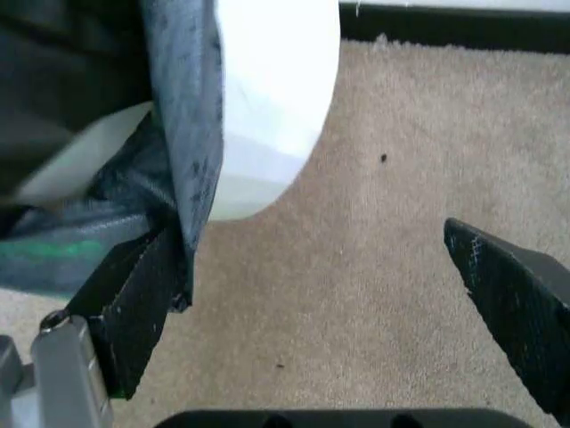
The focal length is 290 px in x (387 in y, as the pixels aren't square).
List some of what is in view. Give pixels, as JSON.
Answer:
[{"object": "trash bin", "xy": [272, 99]}]

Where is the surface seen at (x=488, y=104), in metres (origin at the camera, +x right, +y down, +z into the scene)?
(0.320, -0.127, 0.441)

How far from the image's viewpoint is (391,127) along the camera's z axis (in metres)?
0.453

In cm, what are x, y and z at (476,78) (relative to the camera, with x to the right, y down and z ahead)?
(31.5, -16.3, 46.1)

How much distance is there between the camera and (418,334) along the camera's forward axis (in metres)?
0.339

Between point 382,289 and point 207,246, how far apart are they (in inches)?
9.46

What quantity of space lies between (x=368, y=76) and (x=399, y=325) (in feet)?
1.028

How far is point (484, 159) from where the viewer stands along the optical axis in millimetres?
409

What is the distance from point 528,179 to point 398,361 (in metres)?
0.265

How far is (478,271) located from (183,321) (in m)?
0.356

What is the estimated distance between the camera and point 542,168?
15.47 inches

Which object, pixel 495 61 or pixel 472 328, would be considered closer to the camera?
pixel 472 328

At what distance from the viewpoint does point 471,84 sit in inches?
18.05

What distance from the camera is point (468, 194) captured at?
393mm

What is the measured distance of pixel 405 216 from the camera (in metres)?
0.395

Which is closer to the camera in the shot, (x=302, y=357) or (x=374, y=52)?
(x=302, y=357)

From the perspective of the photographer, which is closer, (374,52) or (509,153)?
(509,153)

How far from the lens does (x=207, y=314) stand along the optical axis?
1.249 feet
